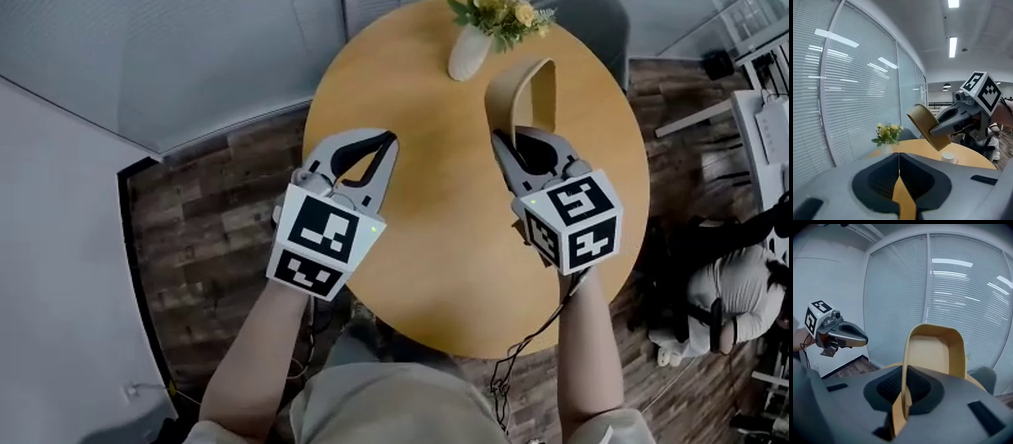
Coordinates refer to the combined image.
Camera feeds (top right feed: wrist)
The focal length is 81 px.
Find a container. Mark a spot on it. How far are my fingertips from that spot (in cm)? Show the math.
Where the fingertips would meet: pixel (903, 150), depth ≈ 11.0 cm
Container: pixel (927, 125), depth ≈ 19.1 cm
Forward = object depth − fingertip depth = 19.1 − 11.0 = 8.1 cm
Right of the fingertips ≈ 6.5 cm
Down from the fingertips ≈ -2.5 cm
Straight-line distance = √(forward² + right² + down²) = √(8.1² + 6.5² + (-2.5)²) = 10.7 cm
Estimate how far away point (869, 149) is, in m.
0.80
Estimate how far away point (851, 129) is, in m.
0.64
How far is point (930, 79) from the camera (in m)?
3.72
